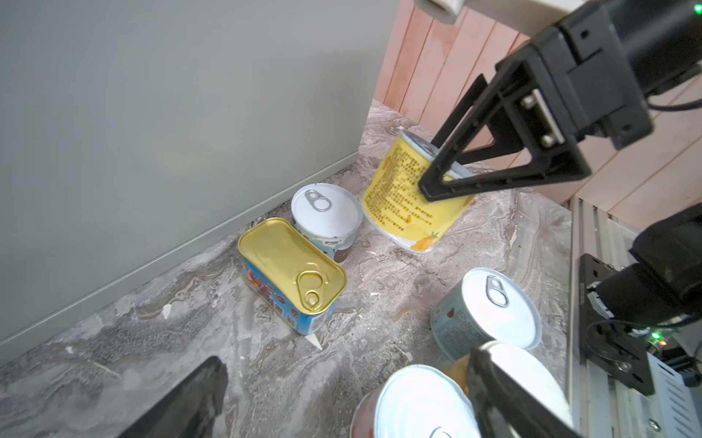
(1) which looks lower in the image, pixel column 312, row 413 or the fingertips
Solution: pixel column 312, row 413
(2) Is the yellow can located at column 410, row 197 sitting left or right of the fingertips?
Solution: right
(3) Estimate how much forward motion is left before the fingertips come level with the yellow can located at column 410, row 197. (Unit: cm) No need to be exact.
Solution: about 10 centimetres
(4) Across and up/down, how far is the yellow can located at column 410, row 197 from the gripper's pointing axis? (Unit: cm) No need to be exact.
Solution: right by 5 centimetres / up by 3 centimetres
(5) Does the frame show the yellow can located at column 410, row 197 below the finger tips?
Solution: no
